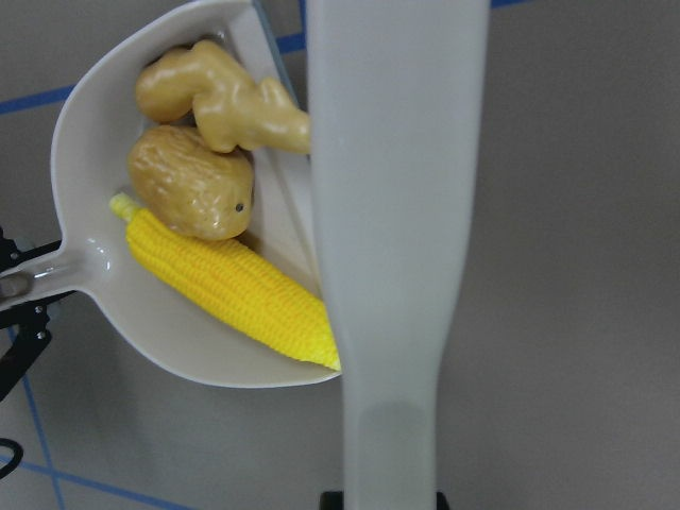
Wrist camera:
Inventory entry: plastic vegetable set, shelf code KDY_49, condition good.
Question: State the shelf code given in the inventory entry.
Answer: The shelf code is KDY_49.

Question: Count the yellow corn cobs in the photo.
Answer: There is one yellow corn cob.

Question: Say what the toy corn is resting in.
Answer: The toy corn is resting in a white scoop-like container.

Question: delta depth the spot at (546,176) vs the spot at (393,214), in m?
Answer: 0.171 m

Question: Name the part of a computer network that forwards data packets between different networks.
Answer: A router forwards data packets between different networks.

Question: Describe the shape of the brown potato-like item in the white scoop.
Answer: It is a rounded, slightly lumpy oval.

